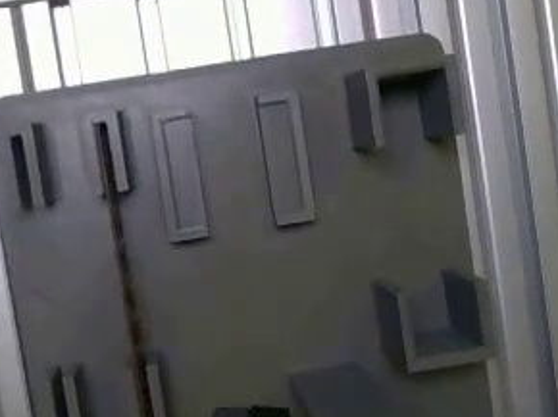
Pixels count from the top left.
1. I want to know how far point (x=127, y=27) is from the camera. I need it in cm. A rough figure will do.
approximately 34cm
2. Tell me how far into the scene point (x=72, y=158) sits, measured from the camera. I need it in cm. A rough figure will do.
approximately 33cm
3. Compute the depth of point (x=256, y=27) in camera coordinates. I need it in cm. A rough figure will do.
approximately 35cm
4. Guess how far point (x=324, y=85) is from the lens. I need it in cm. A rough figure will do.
approximately 34cm
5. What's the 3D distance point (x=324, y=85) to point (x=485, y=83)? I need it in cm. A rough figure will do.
approximately 8cm
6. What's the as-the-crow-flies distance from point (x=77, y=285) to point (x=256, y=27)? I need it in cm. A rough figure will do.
approximately 14cm
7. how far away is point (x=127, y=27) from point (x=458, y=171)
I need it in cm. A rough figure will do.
approximately 16cm
